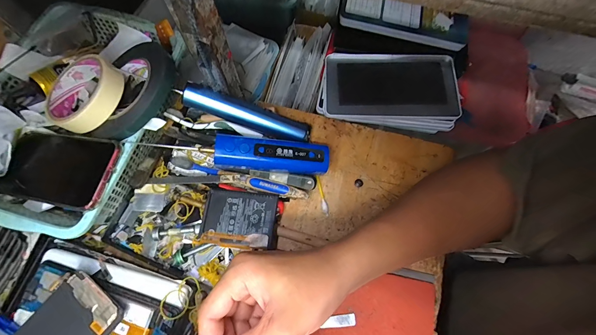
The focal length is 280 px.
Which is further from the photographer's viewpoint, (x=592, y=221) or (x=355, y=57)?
(x=355, y=57)

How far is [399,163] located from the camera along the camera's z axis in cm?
36.2

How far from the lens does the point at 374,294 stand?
311 mm

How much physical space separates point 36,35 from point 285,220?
37.9cm

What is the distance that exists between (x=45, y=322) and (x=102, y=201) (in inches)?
4.79

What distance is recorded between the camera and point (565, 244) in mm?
215

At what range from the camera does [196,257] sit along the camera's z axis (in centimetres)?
32.6

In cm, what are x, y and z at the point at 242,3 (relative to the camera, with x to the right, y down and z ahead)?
(-10.7, -31.4, 53.1)

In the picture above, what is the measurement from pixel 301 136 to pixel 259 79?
0.708 feet

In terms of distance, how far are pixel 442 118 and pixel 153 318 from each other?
1.339 feet

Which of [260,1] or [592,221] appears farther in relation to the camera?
[260,1]

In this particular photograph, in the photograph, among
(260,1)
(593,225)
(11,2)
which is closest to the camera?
(593,225)

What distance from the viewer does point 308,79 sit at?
504mm

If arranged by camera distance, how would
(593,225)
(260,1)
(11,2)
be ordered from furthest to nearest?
(260,1), (11,2), (593,225)

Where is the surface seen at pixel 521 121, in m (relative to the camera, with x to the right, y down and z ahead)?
(0.320, -0.066, 0.398)

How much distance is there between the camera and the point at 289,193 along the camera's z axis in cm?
32.8

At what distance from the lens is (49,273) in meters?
0.287

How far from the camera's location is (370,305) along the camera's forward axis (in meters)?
0.307

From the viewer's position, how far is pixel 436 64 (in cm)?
38.5

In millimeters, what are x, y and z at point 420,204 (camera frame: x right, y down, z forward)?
(120, 36, 272)

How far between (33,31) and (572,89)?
75.7 cm

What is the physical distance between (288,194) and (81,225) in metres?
0.210

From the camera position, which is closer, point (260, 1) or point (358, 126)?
point (358, 126)
